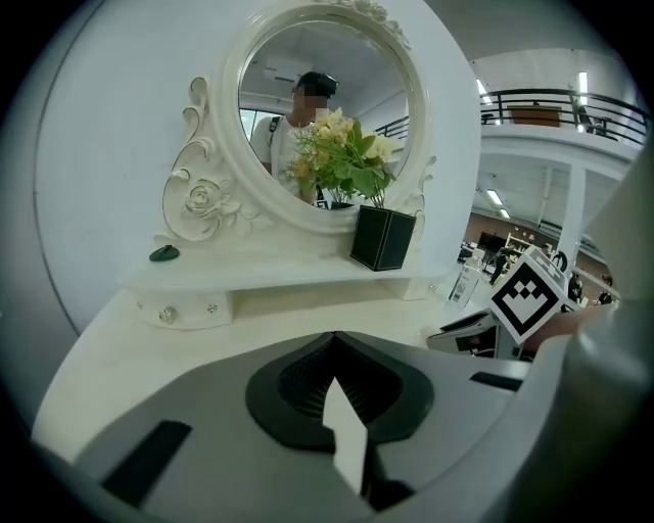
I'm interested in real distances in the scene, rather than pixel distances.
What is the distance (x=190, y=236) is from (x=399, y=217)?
1.269ft

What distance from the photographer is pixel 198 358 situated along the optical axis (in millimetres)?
147

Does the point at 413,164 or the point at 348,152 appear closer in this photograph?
the point at 348,152

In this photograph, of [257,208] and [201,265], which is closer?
[201,265]

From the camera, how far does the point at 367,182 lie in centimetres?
18.4

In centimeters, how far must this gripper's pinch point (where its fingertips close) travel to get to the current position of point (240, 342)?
17.2

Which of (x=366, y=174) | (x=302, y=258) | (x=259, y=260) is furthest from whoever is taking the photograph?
(x=302, y=258)

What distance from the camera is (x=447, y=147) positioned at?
396 mm

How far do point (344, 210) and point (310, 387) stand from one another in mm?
317

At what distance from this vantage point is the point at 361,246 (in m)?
0.32

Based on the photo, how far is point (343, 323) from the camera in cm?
27.2

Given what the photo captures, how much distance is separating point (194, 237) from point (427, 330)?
49.1 centimetres

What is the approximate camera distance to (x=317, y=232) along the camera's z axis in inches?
12.87

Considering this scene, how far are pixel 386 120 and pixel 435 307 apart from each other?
5.38 meters

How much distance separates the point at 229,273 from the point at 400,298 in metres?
0.38

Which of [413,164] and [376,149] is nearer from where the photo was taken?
[376,149]

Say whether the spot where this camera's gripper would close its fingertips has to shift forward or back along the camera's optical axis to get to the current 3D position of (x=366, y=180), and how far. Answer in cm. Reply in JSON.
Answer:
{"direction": "forward", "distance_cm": 7.5}

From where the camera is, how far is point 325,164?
0.722 feet

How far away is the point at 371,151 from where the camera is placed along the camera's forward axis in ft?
0.65

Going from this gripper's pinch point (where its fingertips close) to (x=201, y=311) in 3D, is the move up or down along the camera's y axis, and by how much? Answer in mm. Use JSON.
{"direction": "down", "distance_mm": 21}

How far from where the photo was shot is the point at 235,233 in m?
0.27

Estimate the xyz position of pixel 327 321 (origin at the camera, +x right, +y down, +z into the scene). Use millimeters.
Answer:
(-3, 113, 271)

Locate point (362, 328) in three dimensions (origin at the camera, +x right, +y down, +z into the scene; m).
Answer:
(0.060, 0.126, 0.265)

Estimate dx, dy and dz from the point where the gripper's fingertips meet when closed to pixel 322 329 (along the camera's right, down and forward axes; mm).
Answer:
(-20, 66, 139)

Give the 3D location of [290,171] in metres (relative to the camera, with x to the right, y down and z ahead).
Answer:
(-0.098, -0.226, 0.357)

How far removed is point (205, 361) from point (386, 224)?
1.133 feet

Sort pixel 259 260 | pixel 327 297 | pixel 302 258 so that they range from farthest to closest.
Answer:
pixel 327 297 → pixel 302 258 → pixel 259 260
